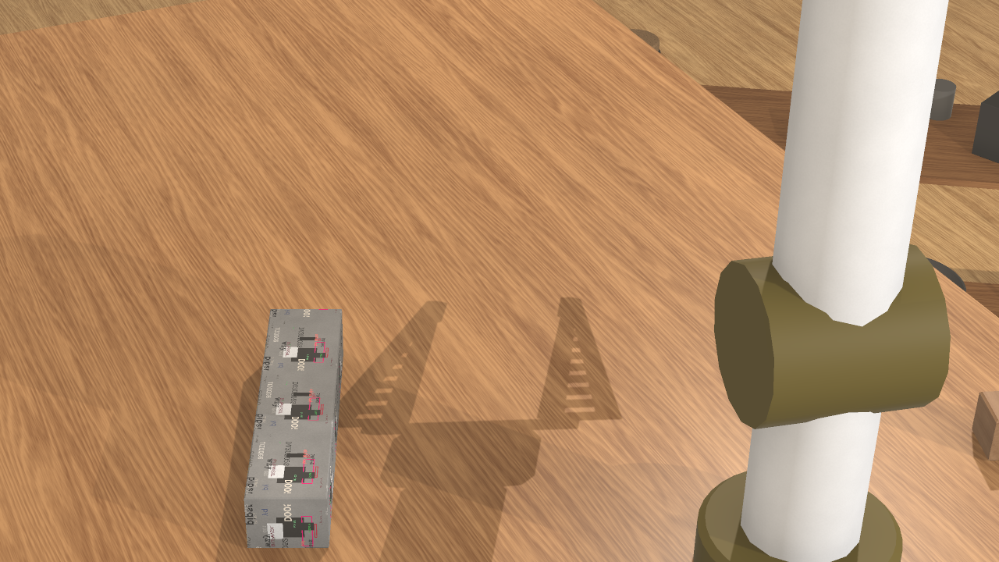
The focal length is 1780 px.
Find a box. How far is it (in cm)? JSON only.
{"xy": [296, 431], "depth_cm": 103.8}
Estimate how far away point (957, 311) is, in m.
1.228
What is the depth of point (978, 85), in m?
3.439
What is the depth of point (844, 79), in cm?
80.5
